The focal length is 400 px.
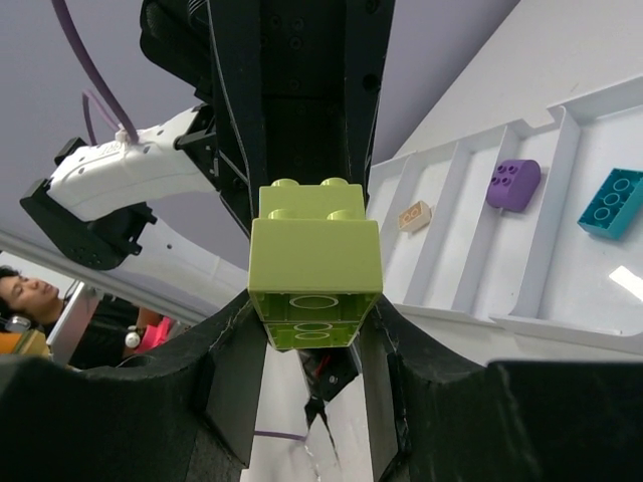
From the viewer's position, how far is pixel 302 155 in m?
0.200

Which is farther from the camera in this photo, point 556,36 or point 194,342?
point 556,36

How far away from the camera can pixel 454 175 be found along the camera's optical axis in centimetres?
57.4

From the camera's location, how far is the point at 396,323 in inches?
3.86

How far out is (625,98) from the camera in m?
0.408

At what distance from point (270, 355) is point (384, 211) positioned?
37.4 cm

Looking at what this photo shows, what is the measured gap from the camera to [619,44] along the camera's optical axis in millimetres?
474

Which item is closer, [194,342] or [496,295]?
[194,342]

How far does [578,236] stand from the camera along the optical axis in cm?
39.7

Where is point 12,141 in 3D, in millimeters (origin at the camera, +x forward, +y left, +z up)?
(665, 539, 167)

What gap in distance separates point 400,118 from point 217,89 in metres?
0.692

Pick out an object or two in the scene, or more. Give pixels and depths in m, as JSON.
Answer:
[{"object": "tray", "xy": [427, 271], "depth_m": 0.534}]

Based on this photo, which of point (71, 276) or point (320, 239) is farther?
point (71, 276)

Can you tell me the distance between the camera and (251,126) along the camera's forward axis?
15.7 centimetres

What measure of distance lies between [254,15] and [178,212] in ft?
2.313

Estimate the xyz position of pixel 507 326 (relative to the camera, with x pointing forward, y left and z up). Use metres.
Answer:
(0.392, -0.179, -0.088)

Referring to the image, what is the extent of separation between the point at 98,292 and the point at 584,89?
1000 mm

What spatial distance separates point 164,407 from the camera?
5.4 cm
